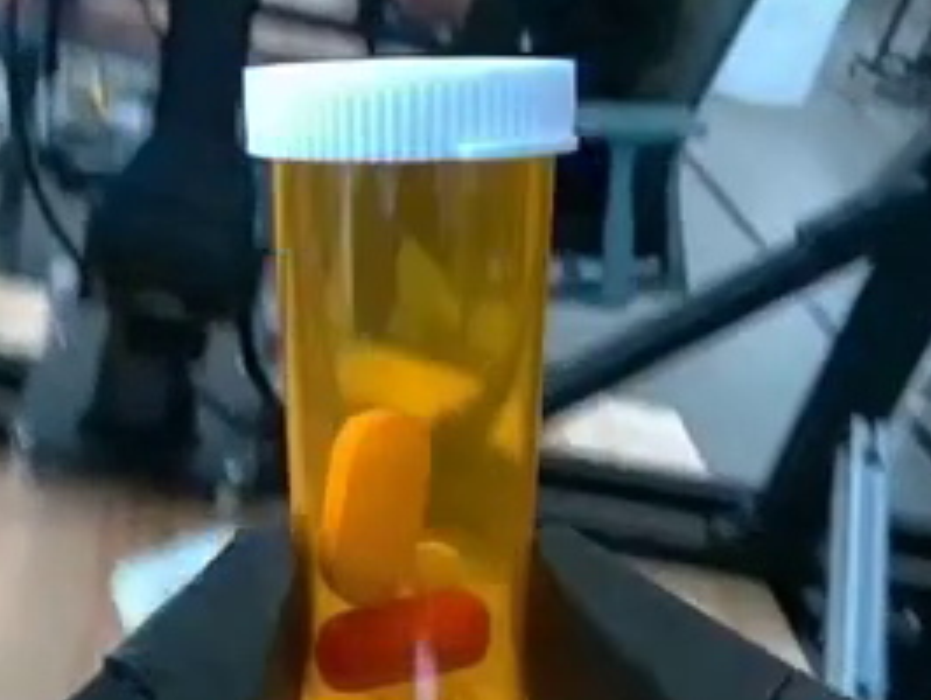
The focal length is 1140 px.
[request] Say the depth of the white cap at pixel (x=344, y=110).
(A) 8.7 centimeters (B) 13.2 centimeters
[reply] A
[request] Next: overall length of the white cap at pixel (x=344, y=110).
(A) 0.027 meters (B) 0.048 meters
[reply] A
